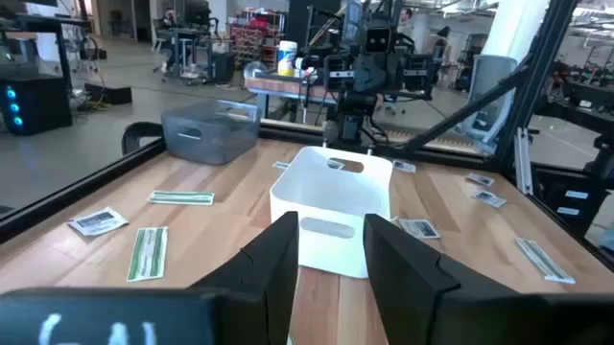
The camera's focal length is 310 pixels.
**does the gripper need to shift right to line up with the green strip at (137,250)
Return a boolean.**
false

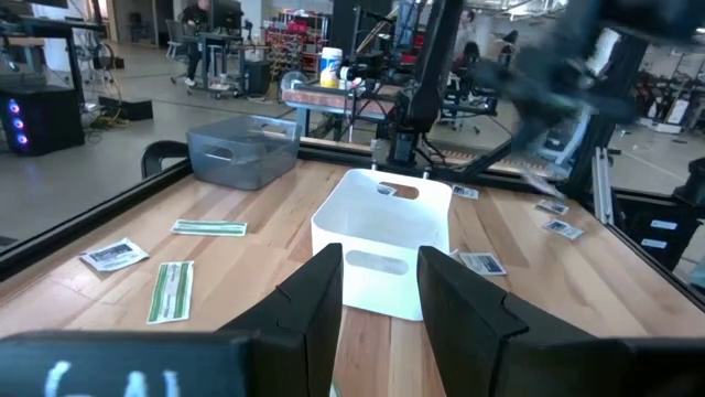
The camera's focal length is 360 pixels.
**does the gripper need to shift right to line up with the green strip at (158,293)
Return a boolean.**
false

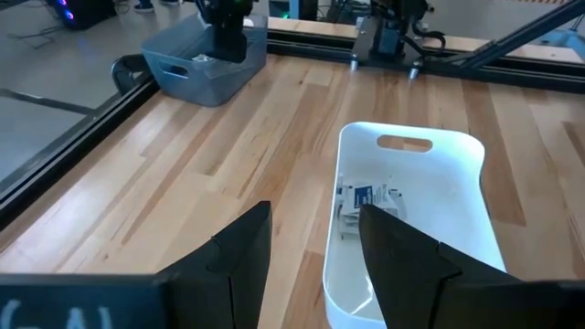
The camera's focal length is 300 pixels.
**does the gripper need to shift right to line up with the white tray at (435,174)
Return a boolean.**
true

